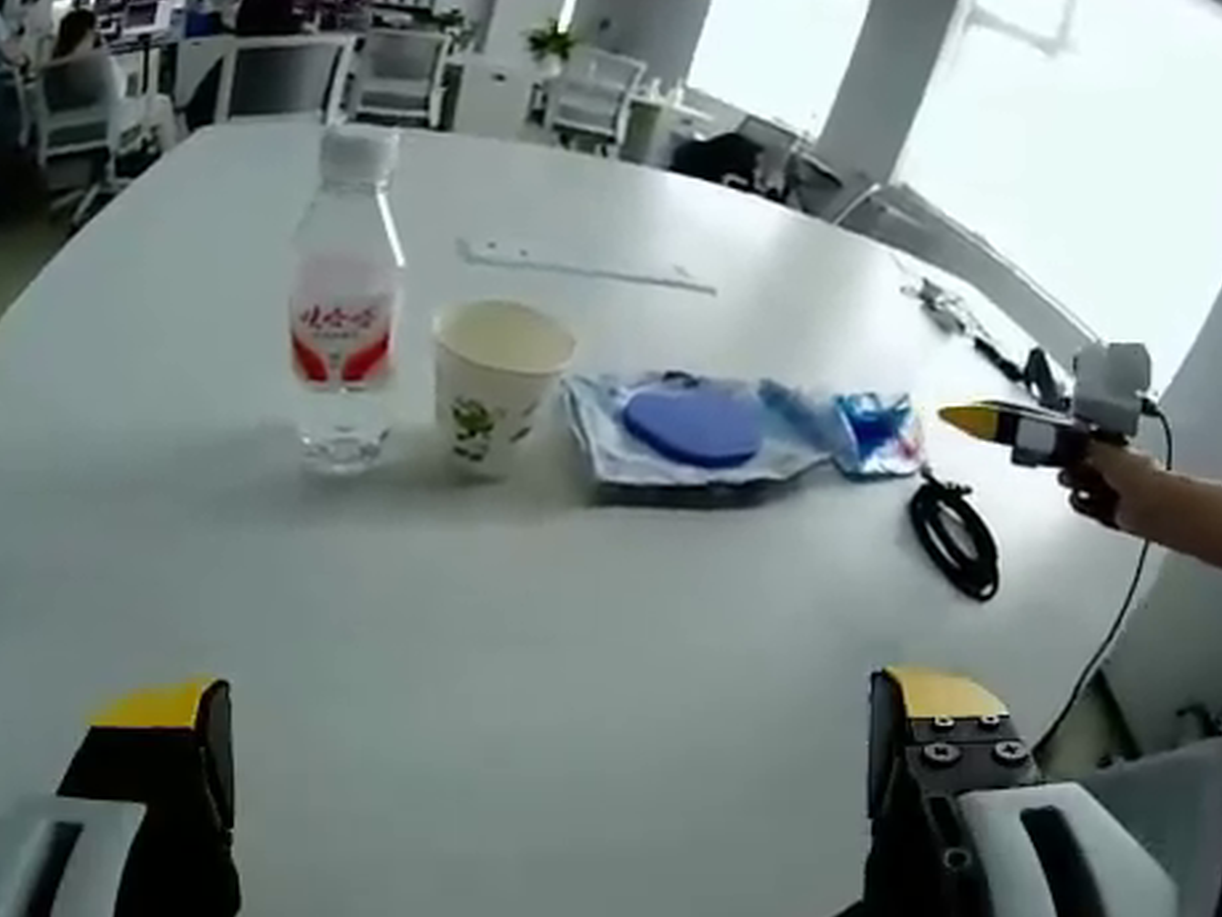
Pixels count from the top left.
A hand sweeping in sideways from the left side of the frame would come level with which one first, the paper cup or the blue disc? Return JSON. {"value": "the paper cup"}
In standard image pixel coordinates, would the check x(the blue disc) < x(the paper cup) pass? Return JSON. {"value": "no"}
